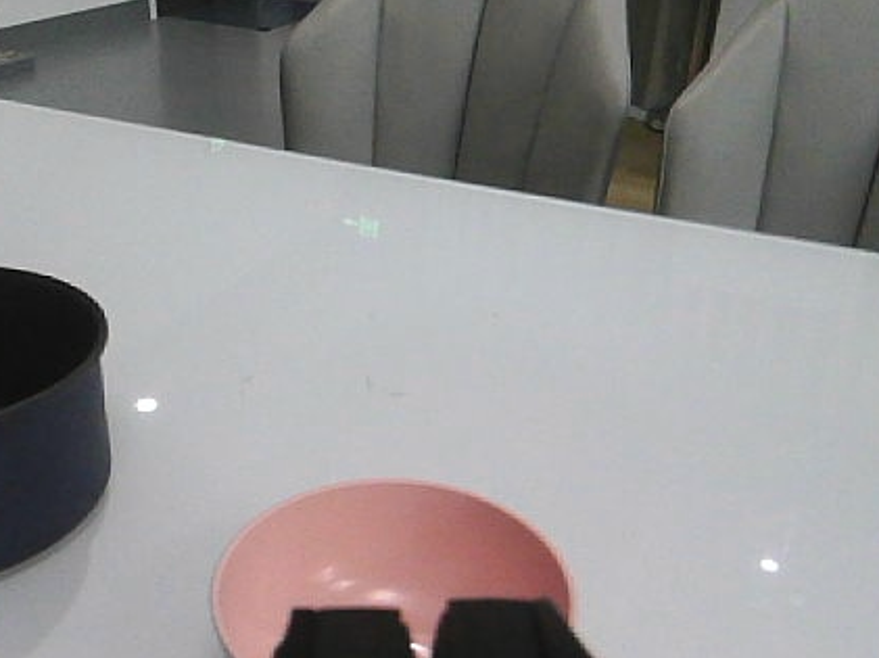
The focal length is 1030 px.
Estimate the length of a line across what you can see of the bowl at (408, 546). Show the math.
Actual span: about 13.4 cm
Opposite edges: (211, 594), (563, 564)
Span in the image = sqrt((563 - 211)^2 + (594 - 564)^2) = 353 px
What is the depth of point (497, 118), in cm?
138.8
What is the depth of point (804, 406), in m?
0.63
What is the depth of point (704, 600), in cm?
46.8
